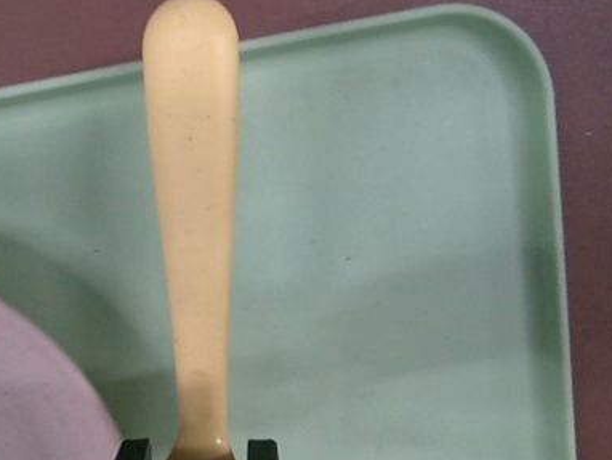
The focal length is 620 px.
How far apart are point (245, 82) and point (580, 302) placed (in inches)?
5.77

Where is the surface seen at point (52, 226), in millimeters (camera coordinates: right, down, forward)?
(-86, -1, 203)

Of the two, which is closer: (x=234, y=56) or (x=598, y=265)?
(x=234, y=56)

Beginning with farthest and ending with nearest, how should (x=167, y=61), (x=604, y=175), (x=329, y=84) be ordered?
(x=604, y=175)
(x=329, y=84)
(x=167, y=61)

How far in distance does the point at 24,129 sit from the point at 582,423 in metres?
0.23

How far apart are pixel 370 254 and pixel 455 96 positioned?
0.195 ft

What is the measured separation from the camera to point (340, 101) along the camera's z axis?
0.21m

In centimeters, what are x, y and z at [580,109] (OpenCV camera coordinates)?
(9.4, -4.1, 22.4)

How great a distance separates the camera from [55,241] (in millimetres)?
204

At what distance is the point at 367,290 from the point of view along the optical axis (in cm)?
22.3

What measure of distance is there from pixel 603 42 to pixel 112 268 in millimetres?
183

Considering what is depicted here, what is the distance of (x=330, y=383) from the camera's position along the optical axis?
0.23 metres

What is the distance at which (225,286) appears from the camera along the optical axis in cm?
13.5

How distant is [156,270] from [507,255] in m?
0.12

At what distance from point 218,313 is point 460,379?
0.13 metres

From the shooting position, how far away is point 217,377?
0.14 metres

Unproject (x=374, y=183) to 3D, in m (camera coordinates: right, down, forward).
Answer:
(0.023, -0.016, 0.216)

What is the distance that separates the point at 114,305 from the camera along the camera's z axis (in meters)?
0.21

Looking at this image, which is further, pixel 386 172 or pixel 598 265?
pixel 598 265

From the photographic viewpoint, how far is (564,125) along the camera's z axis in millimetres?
225

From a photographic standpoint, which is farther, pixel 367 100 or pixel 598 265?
pixel 598 265

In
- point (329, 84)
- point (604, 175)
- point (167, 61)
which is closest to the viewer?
point (167, 61)

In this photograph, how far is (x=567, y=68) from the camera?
8.69 inches
